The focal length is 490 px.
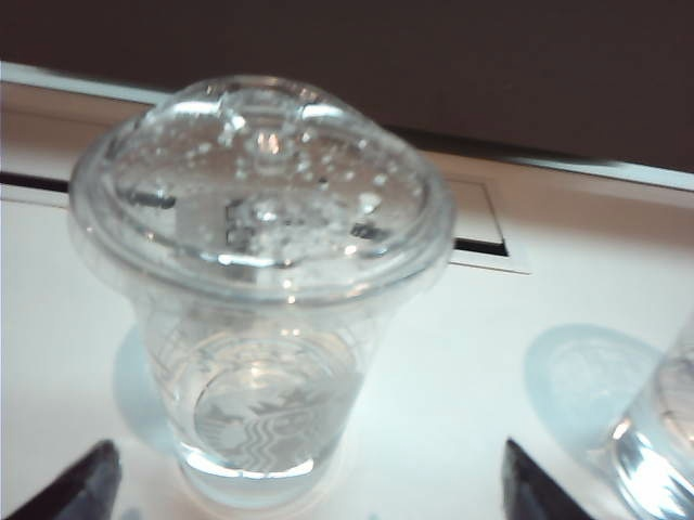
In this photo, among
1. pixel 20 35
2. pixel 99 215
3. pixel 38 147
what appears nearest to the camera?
pixel 99 215

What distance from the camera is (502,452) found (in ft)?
0.705

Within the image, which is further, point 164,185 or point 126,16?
point 126,16

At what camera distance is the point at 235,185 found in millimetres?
128

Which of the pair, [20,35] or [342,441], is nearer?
[342,441]

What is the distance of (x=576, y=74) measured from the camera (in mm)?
388

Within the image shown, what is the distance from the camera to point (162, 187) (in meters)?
0.122

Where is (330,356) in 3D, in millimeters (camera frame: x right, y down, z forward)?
(-13, 47, 240)

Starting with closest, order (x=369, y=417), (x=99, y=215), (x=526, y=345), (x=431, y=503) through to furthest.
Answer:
(x=99, y=215)
(x=431, y=503)
(x=369, y=417)
(x=526, y=345)

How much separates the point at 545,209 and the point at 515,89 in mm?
100

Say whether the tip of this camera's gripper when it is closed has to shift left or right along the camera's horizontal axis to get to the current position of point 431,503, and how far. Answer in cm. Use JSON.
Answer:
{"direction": "right", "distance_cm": 3.8}

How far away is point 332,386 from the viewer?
227mm

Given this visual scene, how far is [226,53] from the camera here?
1.260ft

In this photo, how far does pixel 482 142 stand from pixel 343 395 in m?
0.295

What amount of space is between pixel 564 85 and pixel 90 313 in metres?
0.372

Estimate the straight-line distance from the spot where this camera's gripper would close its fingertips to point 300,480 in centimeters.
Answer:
10.8

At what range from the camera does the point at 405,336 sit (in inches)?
10.23

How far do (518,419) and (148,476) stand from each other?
0.160 m

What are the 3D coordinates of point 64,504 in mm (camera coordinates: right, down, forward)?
(-47, 39, 79)

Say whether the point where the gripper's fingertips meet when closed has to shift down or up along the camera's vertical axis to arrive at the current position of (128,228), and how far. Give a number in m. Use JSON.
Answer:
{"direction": "up", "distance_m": 0.046}

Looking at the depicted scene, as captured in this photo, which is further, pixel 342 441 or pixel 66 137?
pixel 66 137

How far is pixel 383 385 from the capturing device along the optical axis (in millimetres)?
233

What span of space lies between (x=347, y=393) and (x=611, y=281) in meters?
0.209

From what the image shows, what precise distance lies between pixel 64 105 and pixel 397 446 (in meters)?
0.374

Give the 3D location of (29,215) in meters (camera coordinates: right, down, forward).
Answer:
(-0.190, -0.027, 0.288)

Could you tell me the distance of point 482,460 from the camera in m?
0.210

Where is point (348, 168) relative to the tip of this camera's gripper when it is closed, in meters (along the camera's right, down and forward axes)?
(0.007, -0.065, 0.046)
